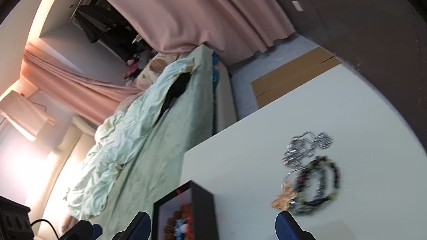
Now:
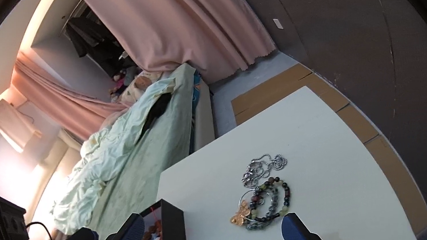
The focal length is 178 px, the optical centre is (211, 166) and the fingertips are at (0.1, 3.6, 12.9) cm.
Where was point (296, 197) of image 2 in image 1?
[347, 179]
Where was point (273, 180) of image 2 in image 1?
[320, 159]
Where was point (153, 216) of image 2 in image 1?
[179, 199]
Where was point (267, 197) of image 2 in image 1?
[313, 178]
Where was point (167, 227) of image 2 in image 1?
[198, 211]
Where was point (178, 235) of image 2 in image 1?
[209, 221]
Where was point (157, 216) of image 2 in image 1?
[184, 199]
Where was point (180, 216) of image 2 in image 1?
[210, 199]
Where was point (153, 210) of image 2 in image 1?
[180, 193]
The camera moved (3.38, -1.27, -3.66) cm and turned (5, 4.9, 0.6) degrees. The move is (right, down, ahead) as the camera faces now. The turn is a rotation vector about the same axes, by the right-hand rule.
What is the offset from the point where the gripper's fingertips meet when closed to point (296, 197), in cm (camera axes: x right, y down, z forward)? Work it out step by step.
Same point in image 1: (347, 179)
Lens distortion: too large to triangulate
Depth by eye ≈ 22.1 cm
Right of the camera ≈ 11.7 cm
Down from the camera ≈ 4.3 cm
Offset = (right, down, depth) − fingertips = (11.7, 4.3, 22.1) − (0.1, 3.6, 12.9) = (11.6, 0.7, 9.2) cm
Is that point where the fingertips would close? no
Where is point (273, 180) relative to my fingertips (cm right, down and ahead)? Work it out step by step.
Same point in image 1: (320, 159)
Lens distortion: too large to triangulate
Depth by eye ≈ 24.9 cm
Right of the camera ≈ 9.1 cm
Down from the camera ≈ 2.1 cm
Offset = (right, down, depth) − fingertips = (9.1, 2.1, 24.9) − (0.1, 3.6, 12.9) = (9.0, -1.5, 12.0) cm
Is that point where the fingertips would close? no
